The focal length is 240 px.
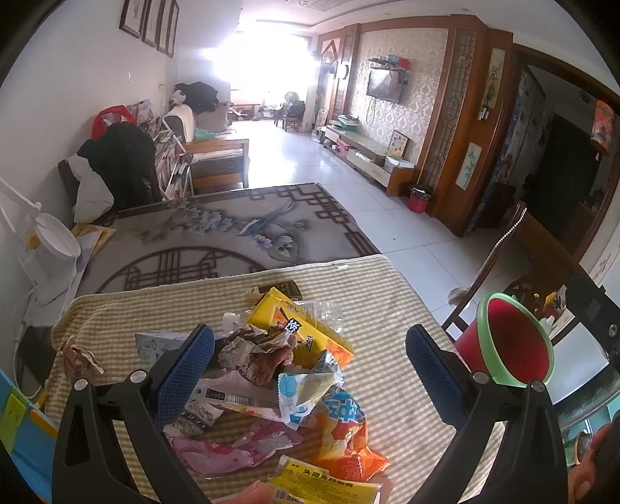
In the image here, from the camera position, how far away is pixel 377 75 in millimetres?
2458

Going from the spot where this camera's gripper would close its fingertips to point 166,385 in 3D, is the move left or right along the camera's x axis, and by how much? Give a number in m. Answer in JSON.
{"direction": "left", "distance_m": 0.047}

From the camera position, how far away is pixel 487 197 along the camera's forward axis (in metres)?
1.871

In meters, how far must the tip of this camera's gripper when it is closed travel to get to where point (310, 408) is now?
0.141

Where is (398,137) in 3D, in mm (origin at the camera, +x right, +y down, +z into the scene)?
(1105, -1538, 2556)

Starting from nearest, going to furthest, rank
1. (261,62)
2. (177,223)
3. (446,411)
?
1. (446,411)
2. (177,223)
3. (261,62)

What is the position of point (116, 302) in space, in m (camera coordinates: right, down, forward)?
(-0.356, 0.077, 0.326)

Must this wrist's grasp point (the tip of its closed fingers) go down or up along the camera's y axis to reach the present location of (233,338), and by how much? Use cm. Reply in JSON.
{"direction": "down", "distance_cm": 4.3}

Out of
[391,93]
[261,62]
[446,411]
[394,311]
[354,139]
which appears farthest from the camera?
[261,62]

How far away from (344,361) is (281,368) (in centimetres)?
8.8

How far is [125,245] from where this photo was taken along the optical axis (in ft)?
1.440

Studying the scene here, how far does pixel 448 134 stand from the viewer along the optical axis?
186.5 centimetres

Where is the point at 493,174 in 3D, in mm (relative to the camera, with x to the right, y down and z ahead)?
(1759, -831, 1675)

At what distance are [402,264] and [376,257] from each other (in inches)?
50.99

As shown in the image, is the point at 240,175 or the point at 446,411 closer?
the point at 446,411

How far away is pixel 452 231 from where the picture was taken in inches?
85.55

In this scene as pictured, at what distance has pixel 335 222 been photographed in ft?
1.963

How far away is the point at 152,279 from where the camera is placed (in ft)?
1.266

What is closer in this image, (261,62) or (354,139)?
(354,139)

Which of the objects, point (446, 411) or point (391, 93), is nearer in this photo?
point (446, 411)

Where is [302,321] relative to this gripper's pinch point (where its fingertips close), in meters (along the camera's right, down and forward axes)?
(-0.008, 0.035, 0.138)

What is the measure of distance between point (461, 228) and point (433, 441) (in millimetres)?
2361

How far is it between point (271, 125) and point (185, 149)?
3692 mm

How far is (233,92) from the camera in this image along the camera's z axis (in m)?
3.902

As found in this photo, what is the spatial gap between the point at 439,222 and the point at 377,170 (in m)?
0.929

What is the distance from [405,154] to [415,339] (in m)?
3.022

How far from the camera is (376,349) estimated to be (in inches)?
13.50
